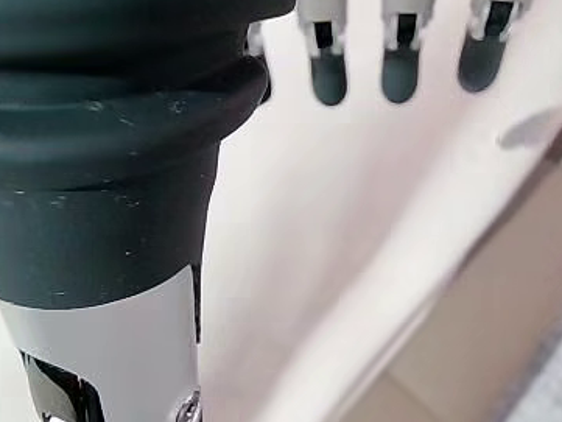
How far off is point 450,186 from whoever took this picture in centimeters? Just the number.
29.6
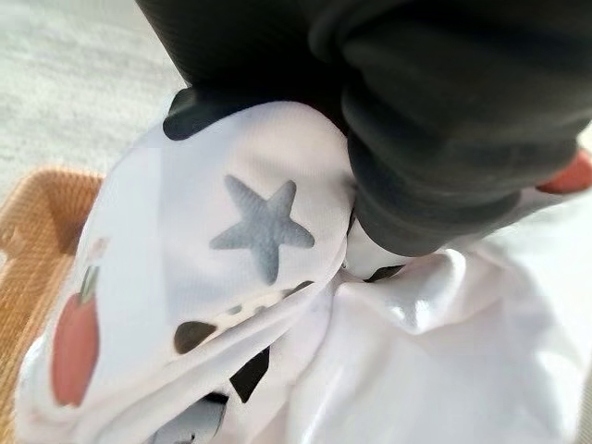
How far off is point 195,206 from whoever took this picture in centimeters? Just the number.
7.1
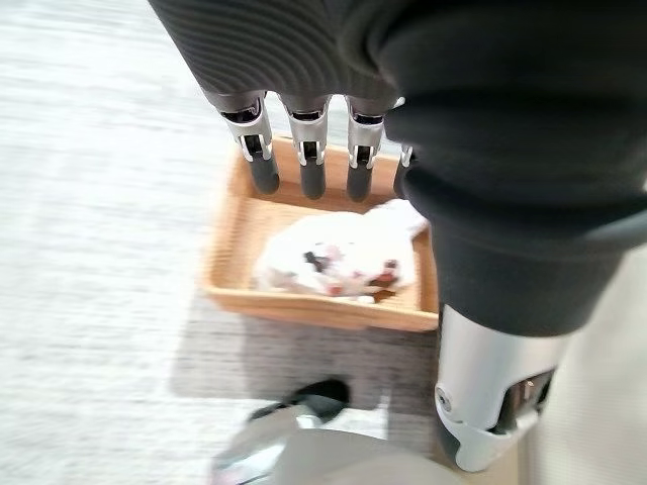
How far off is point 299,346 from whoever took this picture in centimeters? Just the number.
60.5
